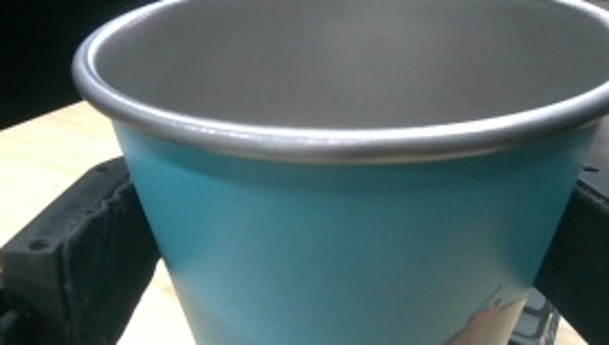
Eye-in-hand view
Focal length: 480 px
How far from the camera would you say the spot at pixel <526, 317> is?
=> About 10.1 inches.
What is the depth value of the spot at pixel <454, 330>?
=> I'd estimate 2.6 inches.
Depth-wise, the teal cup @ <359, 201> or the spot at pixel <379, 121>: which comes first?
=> The teal cup @ <359, 201> is the nearer one.
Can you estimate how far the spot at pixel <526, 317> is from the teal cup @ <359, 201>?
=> The distance is about 9.7 inches.
